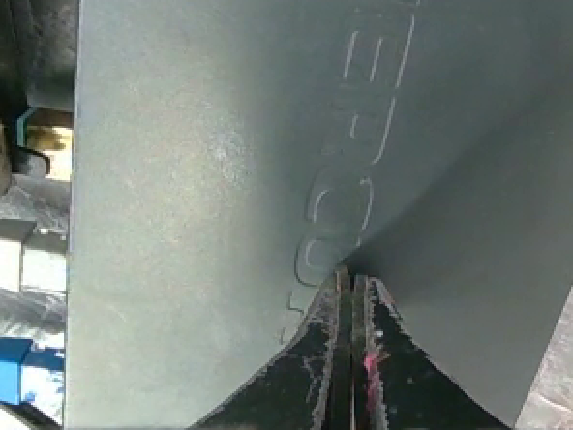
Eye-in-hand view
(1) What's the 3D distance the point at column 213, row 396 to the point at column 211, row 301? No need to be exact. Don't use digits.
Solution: One inch.
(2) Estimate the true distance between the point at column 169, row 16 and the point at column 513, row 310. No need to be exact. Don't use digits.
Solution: Three inches.
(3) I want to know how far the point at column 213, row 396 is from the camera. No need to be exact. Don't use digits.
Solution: Seven inches.
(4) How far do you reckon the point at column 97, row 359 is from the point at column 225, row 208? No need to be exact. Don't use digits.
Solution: Two inches.
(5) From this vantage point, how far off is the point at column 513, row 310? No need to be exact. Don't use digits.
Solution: Six inches.
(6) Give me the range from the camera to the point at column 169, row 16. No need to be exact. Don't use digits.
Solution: Five inches.
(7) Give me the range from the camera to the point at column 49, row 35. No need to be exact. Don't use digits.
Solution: Six inches.
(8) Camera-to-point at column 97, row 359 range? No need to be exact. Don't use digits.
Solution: Six inches.
